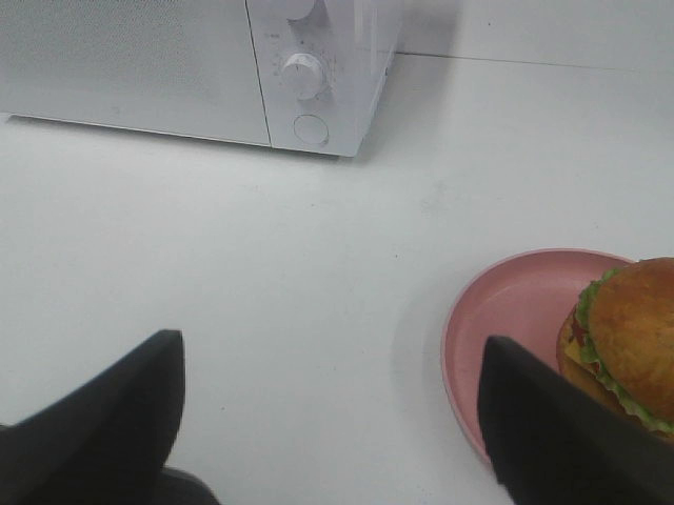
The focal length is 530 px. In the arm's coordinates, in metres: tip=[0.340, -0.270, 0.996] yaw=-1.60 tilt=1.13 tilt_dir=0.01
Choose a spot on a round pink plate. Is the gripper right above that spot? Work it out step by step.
Round pink plate: at (506, 326)
Spot straight below the gripper: below the picture
Gap right in the picture ≈ 0.113 m
Gap up in the picture ≈ 0.158 m
Picture right, in the arm's axes = (cos(yaw), sin(yaw)) = (cos(-1.60), sin(-1.60)) = (-0.029, -1.000)
Picture up, in the arm's axes = (-sin(yaw), cos(yaw)) = (1.000, -0.029)
Move = gap right × picture right + gap up × picture up = 0.113 × (-0.029, -1.000) + 0.158 × (1.000, -0.029) = (0.155, -0.118) m
Target = tip + move = (0.340, -0.270) + (0.155, -0.118) = (0.495, -0.388) m
Length of the move = √(0.155² + (-0.118)²) = 0.195 m
Lined up (within 0.02 m)? 0.195 ≥ 0.02, so no
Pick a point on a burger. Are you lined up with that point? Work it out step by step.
Burger: at (630, 339)
Spot straight below the gripper: below the picture
Gap right in the picture ≈ 0.146 m
Gap up in the picture ≈ 0.090 m
Picture right, in the arm's axes = (cos(yaw), sin(yaw)) = (cos(-1.60), sin(-1.60)) = (-0.029, -1.000)
Picture up, in the arm's axes = (-sin(yaw), cos(yaw)) = (1.000, -0.029)
Move = gap right × picture right + gap up × picture up = 0.146 × (-0.029, -1.000) + 0.090 × (1.000, -0.029) = (0.086, -0.149) m
Target = tip + move = (0.340, -0.270) + (0.086, -0.149) = (0.426, -0.419) m
Length of the move = √(0.086² + (-0.149)²) = 0.172 m
Lined up (within 0.02 m)? 0.172 ≥ 0.02, so no
